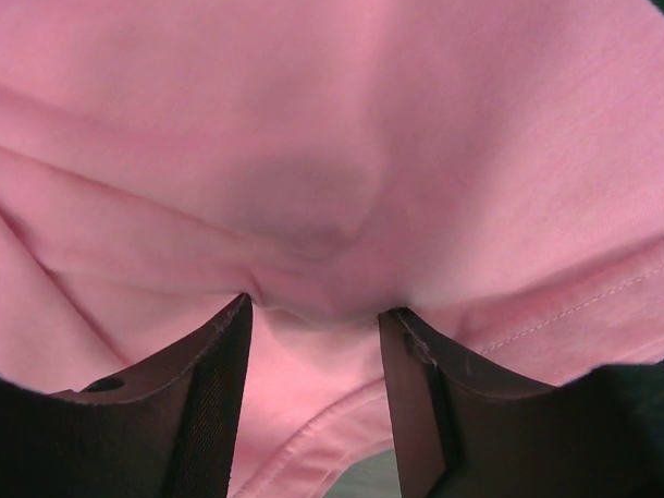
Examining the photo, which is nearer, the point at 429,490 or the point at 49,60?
the point at 429,490

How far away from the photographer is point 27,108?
4.28 inches

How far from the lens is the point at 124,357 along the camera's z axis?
5.83 inches

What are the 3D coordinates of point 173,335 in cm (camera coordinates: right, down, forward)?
(-5.5, 3.0, 14.6)

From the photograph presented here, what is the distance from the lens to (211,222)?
12.3 centimetres

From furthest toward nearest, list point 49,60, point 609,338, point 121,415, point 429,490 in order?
1. point 609,338
2. point 49,60
3. point 429,490
4. point 121,415

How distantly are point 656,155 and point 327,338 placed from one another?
0.108m

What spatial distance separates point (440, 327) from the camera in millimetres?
138

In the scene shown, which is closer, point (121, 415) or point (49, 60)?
point (121, 415)

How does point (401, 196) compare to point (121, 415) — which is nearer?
point (121, 415)

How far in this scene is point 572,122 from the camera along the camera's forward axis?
0.107 metres

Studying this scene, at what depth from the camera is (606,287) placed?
0.123 m

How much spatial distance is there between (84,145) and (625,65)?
0.137 meters

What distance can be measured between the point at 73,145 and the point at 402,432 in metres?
0.115

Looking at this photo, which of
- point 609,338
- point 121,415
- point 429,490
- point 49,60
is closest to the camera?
point 121,415

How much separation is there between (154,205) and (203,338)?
0.044 meters

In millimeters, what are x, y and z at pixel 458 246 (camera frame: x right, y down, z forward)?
(35, -1, 119)

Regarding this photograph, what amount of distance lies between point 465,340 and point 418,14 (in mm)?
95

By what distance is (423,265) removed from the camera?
0.403ft

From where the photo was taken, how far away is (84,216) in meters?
0.123

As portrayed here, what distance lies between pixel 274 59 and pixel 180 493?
0.096 m

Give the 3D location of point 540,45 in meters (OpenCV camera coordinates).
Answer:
(0.049, -0.048, 0.101)

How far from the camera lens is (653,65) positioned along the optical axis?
102mm
